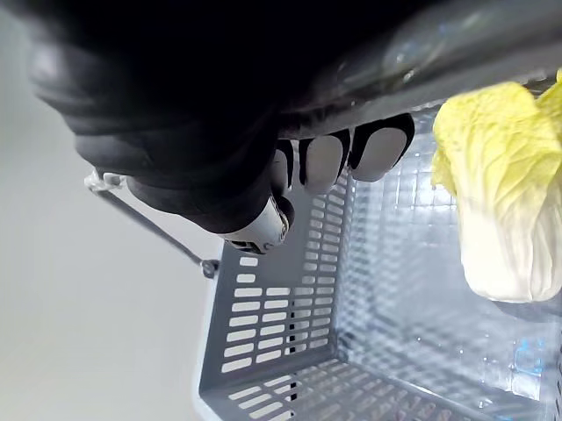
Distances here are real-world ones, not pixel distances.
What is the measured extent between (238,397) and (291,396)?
51 mm

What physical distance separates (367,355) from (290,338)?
95 mm

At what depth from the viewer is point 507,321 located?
234 millimetres

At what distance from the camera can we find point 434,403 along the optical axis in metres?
0.257

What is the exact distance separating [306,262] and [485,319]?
0.600ft

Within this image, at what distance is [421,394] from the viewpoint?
0.268 metres

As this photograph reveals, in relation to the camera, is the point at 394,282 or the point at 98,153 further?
the point at 394,282

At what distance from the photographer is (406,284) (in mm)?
301

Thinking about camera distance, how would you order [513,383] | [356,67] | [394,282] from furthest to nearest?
1. [394,282]
2. [513,383]
3. [356,67]

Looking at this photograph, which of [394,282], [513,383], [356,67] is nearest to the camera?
[356,67]

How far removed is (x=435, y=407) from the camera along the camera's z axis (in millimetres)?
252

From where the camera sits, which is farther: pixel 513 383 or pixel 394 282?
pixel 394 282

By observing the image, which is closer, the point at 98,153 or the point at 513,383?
the point at 98,153

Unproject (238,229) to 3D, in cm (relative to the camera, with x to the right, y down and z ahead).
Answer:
(-1.2, 0.3, 9.5)

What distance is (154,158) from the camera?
0.061m

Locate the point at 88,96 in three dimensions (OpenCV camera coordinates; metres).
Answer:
(-0.033, -0.022, 0.047)

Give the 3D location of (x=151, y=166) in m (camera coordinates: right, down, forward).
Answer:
(-0.029, -0.013, 0.063)

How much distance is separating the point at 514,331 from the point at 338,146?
264 millimetres

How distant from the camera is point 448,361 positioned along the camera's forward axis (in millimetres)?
261

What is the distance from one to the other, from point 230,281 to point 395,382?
0.211m

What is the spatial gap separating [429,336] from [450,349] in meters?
0.021

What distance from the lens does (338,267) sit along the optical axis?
0.362 meters

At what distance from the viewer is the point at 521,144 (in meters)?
0.170
